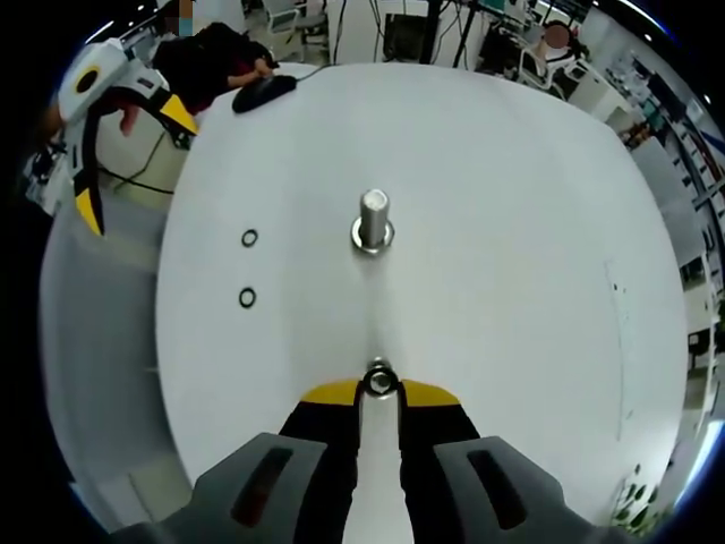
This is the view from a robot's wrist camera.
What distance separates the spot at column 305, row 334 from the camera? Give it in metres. 0.188 m.
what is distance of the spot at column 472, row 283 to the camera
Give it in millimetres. 203 mm.
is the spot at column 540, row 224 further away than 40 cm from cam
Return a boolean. False
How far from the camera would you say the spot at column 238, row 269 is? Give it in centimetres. 20.2 cm.
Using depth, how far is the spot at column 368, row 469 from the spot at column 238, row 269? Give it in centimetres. 21.6 cm.
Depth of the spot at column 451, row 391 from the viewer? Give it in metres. 0.177 m.
